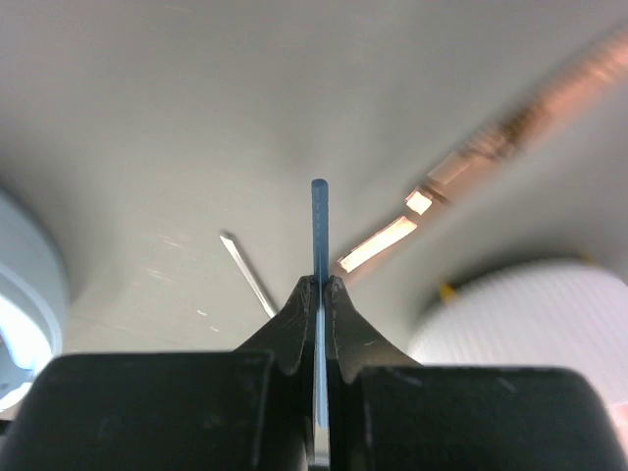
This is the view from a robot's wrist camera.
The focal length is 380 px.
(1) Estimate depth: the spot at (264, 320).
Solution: Roughly 10.1 inches
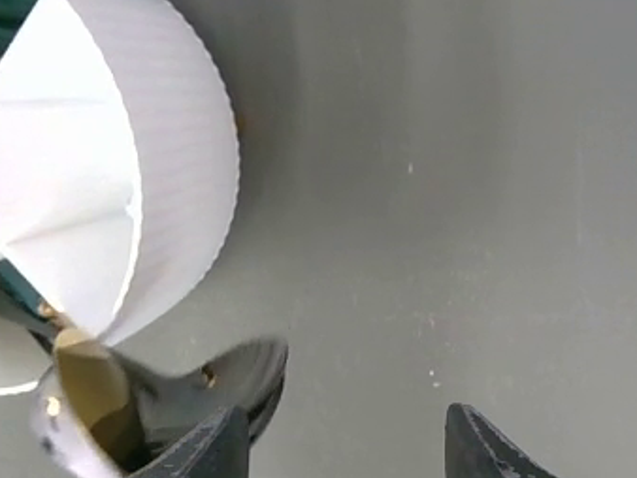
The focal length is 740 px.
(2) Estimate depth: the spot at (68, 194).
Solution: Roughly 10.2 inches
